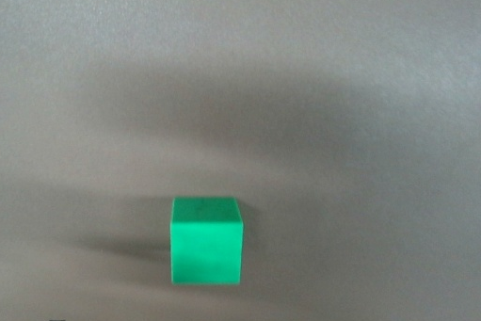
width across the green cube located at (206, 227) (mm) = 33
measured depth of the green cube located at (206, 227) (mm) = 167
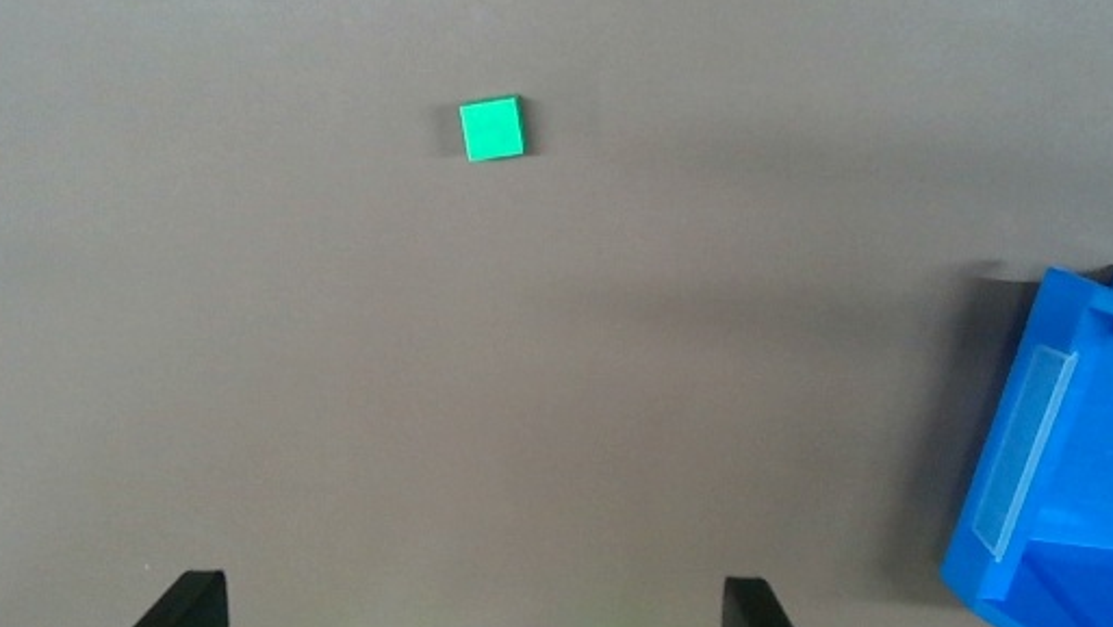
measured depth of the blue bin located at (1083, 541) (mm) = 643
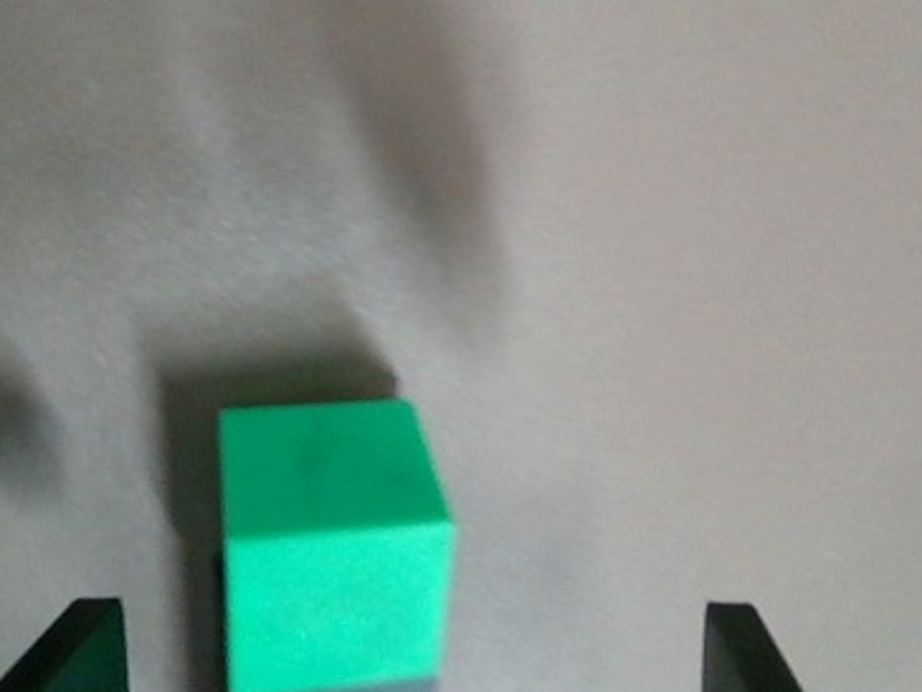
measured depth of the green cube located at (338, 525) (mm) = 142
